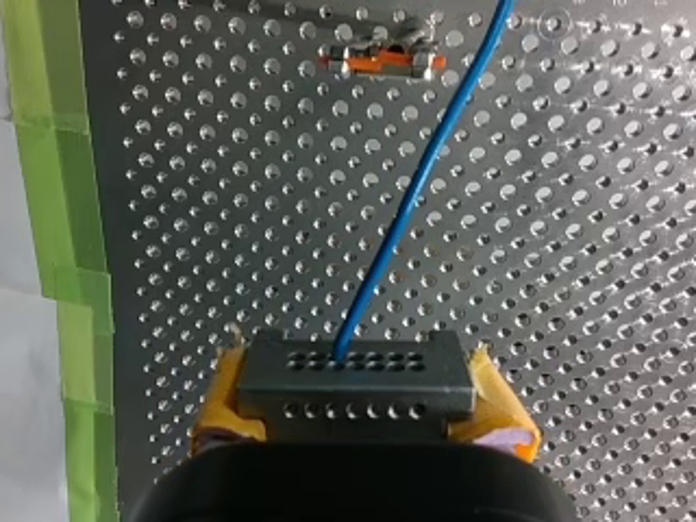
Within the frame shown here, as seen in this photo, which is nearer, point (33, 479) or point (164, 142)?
point (164, 142)

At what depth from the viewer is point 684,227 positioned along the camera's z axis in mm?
371

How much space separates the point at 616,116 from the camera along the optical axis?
0.355 meters

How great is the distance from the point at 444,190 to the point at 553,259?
0.253ft

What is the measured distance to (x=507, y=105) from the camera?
1.193 ft

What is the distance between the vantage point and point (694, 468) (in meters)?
0.425

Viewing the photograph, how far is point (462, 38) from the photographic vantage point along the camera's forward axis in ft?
1.159

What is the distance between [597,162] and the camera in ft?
1.200

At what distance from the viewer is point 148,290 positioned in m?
0.440

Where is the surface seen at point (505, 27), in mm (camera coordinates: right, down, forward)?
(83, -122, 348)

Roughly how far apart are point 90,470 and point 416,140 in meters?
0.359

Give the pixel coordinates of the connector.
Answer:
(357, 368)

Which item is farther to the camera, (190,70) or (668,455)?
(668,455)

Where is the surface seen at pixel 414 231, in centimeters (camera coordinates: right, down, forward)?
(4.0, -1.8, 39.9)

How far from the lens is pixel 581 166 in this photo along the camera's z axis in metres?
0.369

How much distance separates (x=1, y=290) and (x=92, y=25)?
200 millimetres

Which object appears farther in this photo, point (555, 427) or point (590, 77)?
point (555, 427)

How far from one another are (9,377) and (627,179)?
448mm
